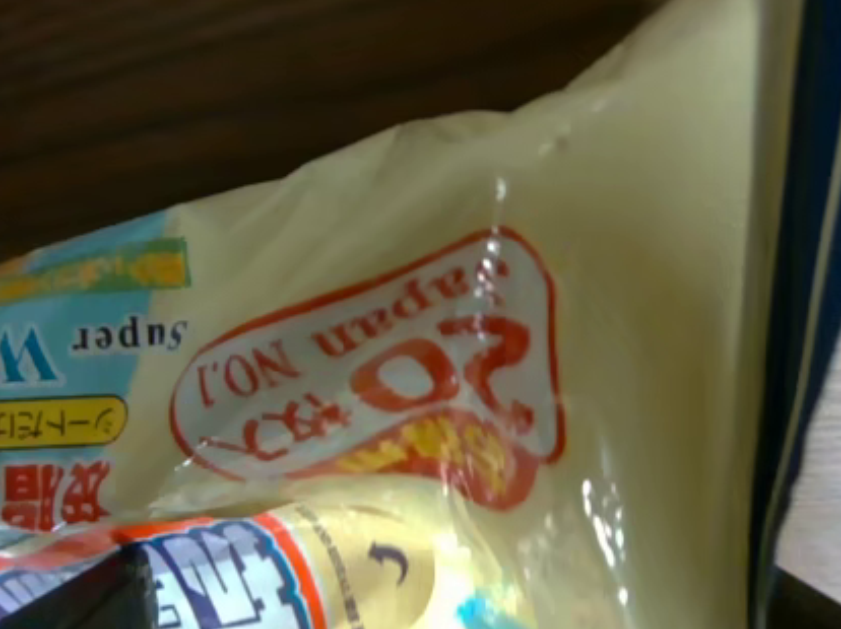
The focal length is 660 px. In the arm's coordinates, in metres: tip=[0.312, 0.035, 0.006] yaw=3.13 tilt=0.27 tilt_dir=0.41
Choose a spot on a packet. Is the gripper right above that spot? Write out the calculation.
Packet: pixel (411, 384)
Going straight down, the gripper lands at: (433, 586)
Offset right in the picture ~ -0.003 m
Offset up in the picture ~ 0.033 m
Picture right, in the arm's axes = (cos(yaw), sin(yaw)) = (cos(3.13), sin(3.13)) = (-1.000, 0.012)
Picture up, in the arm's axes = (-sin(yaw), cos(yaw)) = (-0.012, -1.000)
Move = offset right * picture right + offset up * picture up = -0.003 * (-1.000, 0.012) + 0.033 * (-0.012, -1.000) = (0.003, -0.033) m
New position = tip + move = (0.312, 0.035) + (0.003, -0.033) = (0.315, 0.002) m
Length of the move = sqrt(0.003**2 + (-0.033)**2) = 0.033 m
Lined up (within 0.02 m)? 0.033 >= 0.02, so no
